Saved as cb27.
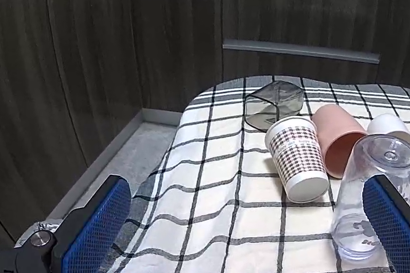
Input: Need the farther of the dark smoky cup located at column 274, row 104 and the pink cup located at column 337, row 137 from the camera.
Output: the dark smoky cup
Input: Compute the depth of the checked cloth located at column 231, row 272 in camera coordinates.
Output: 24.5 cm
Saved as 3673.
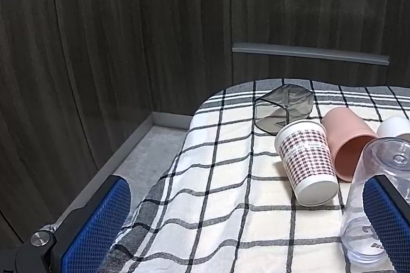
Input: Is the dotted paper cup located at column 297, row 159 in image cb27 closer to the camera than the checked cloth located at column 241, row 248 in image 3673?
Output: no
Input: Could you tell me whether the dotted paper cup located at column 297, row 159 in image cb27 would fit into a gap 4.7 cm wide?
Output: no
